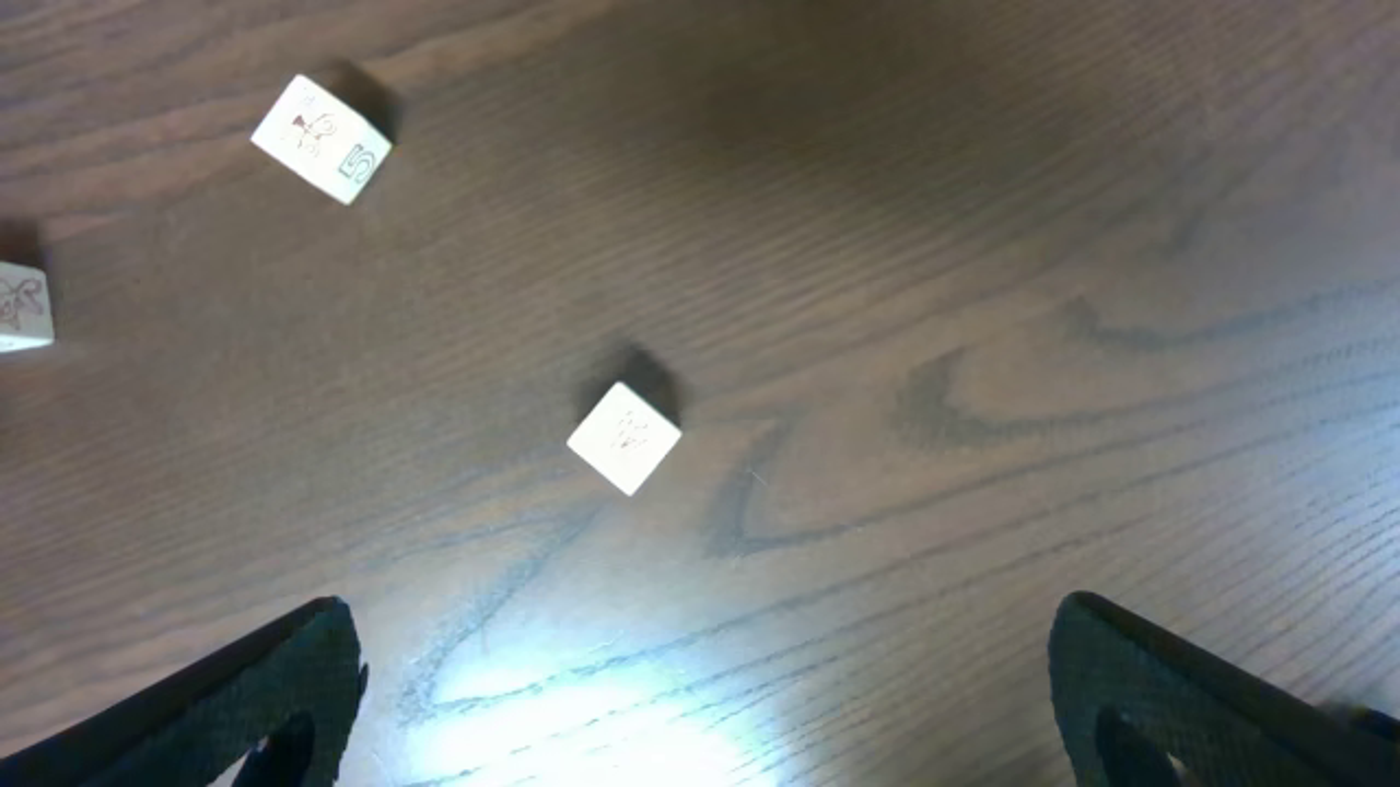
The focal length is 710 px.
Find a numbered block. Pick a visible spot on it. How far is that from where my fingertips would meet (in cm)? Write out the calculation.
Where the fingertips would meet: pixel (692, 651), depth ≈ 9.5 cm
Numbered block: pixel (313, 134), depth ≈ 25.4 cm
Forward = object depth - fingertip depth = 25.4 - 9.5 = 15.9 cm
Right of the fingertips ≈ -13.7 cm
Down from the fingertips ≈ -12.7 cm
Straight-line distance = √(forward² + right² + down²) = √(15.9² + (-13.7)² + (-12.7)²) = 24.5 cm
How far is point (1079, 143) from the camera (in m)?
0.30
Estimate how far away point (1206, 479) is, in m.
0.30
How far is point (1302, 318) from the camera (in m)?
0.30
